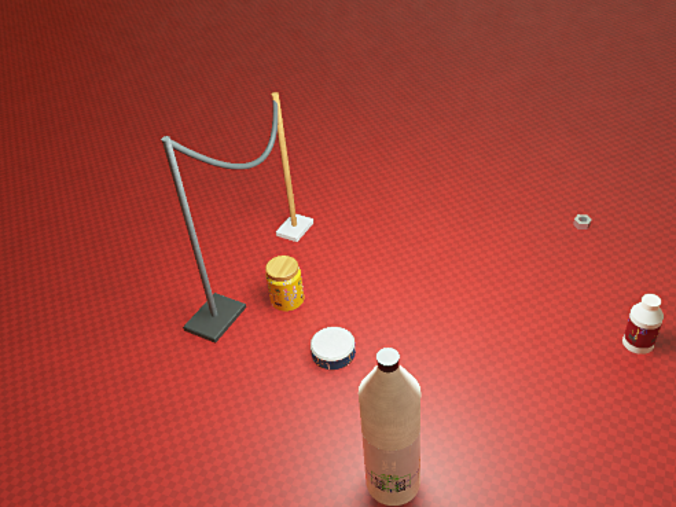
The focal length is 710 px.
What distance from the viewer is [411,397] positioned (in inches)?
38.15

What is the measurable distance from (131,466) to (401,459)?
0.486 meters

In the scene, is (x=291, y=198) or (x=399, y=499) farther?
(x=291, y=198)

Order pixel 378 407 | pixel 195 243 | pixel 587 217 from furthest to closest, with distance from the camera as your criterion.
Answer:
pixel 587 217, pixel 195 243, pixel 378 407

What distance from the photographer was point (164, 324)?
57.27 inches

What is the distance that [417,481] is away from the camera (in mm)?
1105

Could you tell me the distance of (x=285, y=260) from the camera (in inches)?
56.20

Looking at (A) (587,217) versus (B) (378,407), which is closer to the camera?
(B) (378,407)

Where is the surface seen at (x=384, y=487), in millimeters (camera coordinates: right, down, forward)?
(71, 360, 1083)

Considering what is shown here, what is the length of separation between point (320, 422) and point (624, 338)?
0.585 metres

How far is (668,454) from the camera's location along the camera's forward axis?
1.150 metres

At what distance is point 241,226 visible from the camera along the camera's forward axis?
1.684m

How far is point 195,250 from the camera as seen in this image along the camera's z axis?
132.2cm

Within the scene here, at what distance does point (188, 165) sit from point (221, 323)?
62.8 cm

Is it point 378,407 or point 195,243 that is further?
point 195,243

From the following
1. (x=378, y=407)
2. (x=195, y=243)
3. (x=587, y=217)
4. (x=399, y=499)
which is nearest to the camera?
(x=378, y=407)

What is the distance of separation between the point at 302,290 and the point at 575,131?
2.965 feet

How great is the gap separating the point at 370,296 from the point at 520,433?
0.425 m

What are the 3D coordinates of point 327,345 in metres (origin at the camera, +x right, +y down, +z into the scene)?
(-0.020, 0.174, 1.333)

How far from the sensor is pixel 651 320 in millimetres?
1255

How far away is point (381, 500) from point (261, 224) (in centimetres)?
77.2

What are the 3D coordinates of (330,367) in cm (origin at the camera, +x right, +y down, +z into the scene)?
(-1.4, 21.4, 132.2)

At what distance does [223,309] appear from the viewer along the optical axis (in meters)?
1.454
